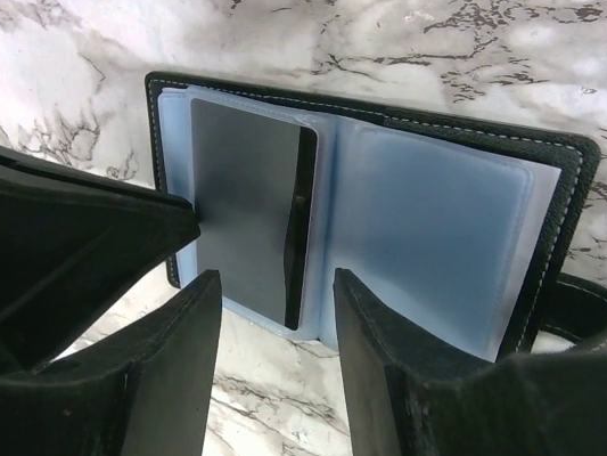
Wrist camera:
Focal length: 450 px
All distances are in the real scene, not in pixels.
Measure how far pixel x=0, y=304 and pixel x=129, y=45 are from each other. No need to be exact.
roughly 11 cm
Tell me if pixel x=0, y=304 is farther away than pixel x=82, y=135.
no
Find the distance between pixel x=129, y=45 and the camera. No need to be exact.
roughly 18 cm
What's the depth to pixel x=580, y=15? No need to be exact.
roughly 11 cm
With pixel x=292, y=14 as zero, what's the depth of pixel x=108, y=76? No need to be exact.
roughly 5 cm
Estimate the distance from the camera to pixel x=505, y=76. No need to be exact.
roughly 12 cm
distance pixel x=82, y=135 and pixel x=108, y=76
No need to be exact.
roughly 4 cm
